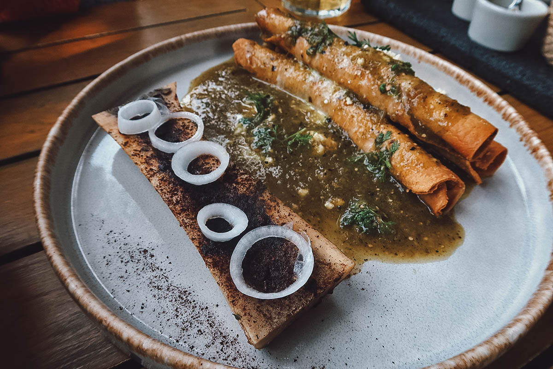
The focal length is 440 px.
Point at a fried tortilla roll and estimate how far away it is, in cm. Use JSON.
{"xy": [389, 90], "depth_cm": 22.3}
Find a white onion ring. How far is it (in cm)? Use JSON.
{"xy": [298, 268], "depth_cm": 15.9}
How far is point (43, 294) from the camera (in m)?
0.163
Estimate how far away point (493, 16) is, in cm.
26.6
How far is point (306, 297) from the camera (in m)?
0.157
